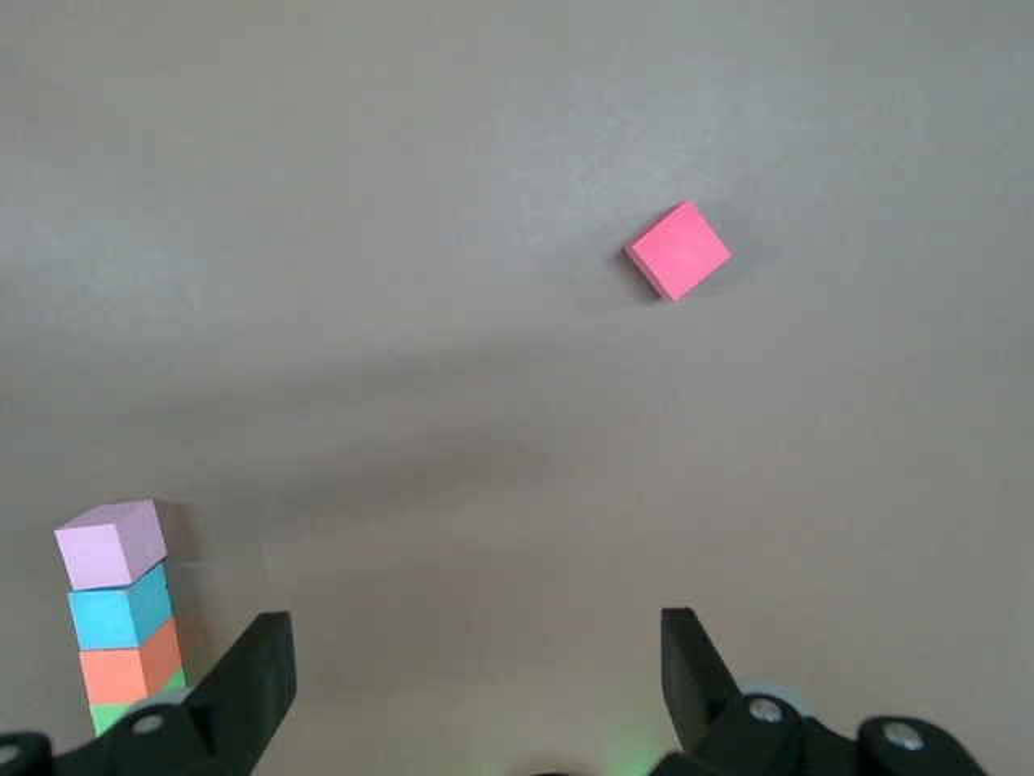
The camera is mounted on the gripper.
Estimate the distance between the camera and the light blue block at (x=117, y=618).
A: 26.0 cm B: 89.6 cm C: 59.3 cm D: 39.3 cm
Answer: C
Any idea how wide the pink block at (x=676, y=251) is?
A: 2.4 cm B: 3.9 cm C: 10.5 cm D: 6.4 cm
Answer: D
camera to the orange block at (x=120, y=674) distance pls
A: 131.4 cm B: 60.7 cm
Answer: B
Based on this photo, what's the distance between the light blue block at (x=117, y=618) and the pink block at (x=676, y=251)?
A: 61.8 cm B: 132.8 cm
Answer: A
